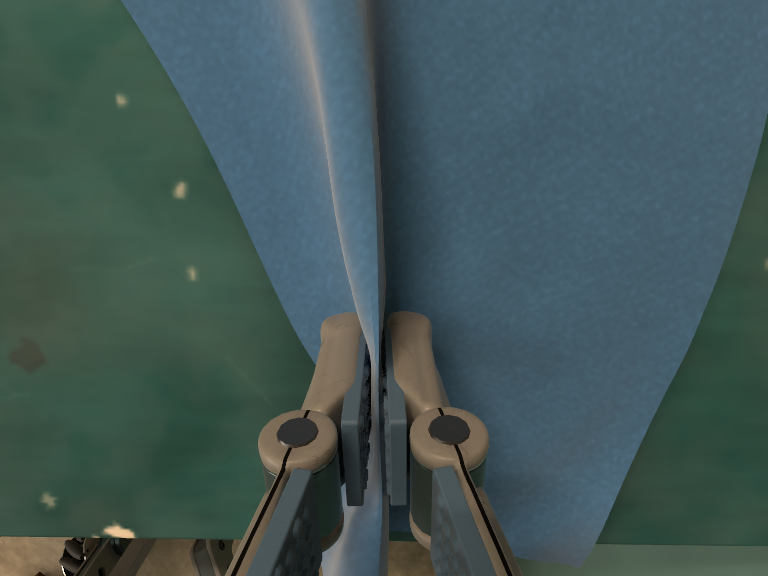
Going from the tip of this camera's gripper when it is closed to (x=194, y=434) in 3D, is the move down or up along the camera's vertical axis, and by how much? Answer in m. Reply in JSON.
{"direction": "down", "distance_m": 0.024}

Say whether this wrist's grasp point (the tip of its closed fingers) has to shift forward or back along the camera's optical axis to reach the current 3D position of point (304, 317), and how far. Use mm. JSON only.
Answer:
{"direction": "forward", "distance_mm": 23}

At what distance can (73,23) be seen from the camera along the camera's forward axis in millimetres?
139

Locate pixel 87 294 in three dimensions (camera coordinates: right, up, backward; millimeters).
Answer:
(-90, -2, -158)

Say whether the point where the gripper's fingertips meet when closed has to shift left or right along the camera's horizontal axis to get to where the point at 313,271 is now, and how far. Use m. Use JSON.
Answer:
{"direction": "left", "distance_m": 0.019}

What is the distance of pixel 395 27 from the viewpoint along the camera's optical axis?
13.5 cm

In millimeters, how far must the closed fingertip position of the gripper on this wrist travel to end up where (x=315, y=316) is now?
32

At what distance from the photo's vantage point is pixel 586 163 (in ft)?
0.482

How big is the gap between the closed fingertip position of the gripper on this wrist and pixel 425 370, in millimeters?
21

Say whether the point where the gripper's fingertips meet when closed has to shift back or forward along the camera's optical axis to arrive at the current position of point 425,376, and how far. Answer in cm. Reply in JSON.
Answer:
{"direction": "back", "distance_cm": 1.9}

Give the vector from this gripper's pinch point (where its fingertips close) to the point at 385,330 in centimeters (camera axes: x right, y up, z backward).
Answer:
(0.2, 1.3, 0.1)

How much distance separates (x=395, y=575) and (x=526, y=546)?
1026 mm

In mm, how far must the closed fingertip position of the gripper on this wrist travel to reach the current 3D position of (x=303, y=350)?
36

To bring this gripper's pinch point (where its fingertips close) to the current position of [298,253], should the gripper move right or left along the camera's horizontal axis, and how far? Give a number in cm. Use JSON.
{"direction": "left", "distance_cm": 2.3}

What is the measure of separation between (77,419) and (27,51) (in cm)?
11.0

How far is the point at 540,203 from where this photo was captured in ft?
0.491

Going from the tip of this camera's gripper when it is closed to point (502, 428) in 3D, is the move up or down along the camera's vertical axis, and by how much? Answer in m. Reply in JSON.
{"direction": "down", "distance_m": 0.021}

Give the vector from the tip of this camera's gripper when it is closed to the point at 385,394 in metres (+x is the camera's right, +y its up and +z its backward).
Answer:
(0.002, 0.000, 0.016)

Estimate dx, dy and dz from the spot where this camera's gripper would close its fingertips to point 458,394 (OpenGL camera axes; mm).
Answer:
(25, -10, -30)
